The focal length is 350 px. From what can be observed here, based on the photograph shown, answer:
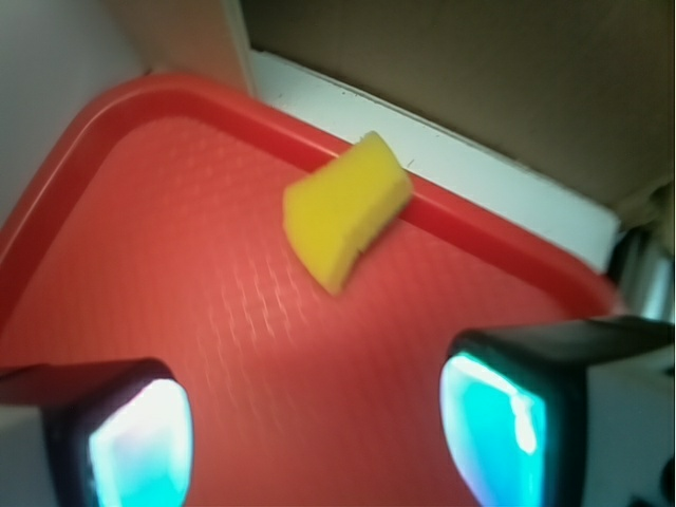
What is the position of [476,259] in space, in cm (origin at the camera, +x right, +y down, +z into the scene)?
(7.5, 0.0, 16.6)

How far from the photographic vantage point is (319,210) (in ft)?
0.446

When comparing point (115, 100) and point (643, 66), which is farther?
point (115, 100)

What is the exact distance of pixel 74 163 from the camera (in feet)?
0.546

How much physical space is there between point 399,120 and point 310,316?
0.112 meters

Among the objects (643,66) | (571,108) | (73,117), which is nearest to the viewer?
(643,66)

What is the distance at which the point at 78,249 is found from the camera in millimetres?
167

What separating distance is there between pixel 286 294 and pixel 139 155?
0.345 ft

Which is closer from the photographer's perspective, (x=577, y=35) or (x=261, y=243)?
(x=577, y=35)

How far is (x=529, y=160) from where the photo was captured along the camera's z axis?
172 mm

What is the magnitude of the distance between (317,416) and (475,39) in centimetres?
17.1

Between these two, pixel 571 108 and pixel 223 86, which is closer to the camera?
pixel 571 108

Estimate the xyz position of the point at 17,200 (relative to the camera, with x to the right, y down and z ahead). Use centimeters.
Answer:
(-15.1, -2.9, 16.0)

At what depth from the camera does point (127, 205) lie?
0.171 metres

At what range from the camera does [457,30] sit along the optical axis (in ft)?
0.434

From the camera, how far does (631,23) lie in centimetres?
9.7

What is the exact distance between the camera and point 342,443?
15.2 cm

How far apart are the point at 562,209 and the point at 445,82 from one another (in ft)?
0.294

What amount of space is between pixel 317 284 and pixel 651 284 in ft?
0.533

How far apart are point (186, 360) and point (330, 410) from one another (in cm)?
6.9

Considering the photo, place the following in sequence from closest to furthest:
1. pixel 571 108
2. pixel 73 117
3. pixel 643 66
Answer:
pixel 643 66 → pixel 571 108 → pixel 73 117

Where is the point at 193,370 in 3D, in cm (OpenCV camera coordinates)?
(-5.8, 5.1, 15.7)

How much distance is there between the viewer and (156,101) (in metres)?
0.175
